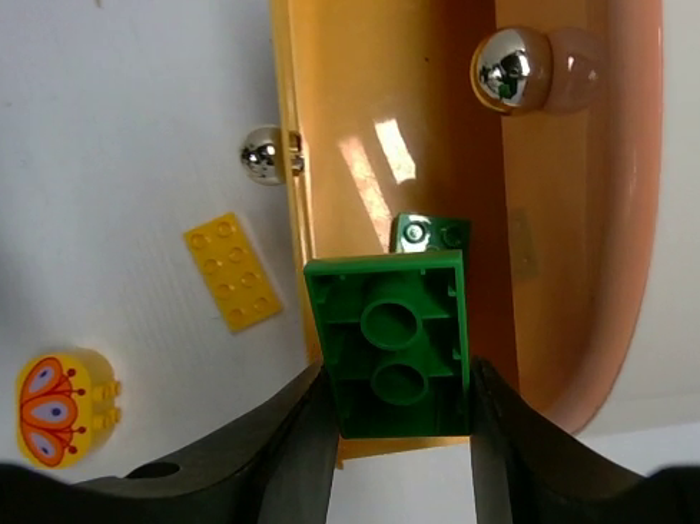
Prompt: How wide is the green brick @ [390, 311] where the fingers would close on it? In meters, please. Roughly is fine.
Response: 0.03 m.

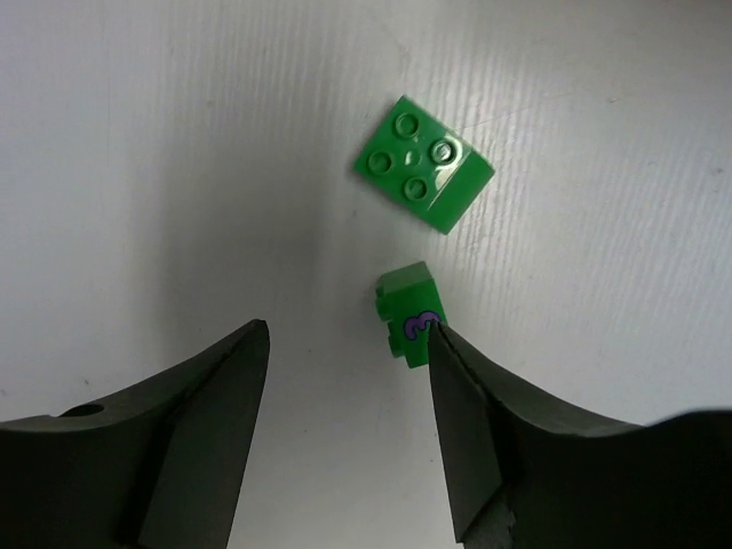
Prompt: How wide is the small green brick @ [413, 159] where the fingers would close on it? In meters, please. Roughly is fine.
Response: 0.03 m.

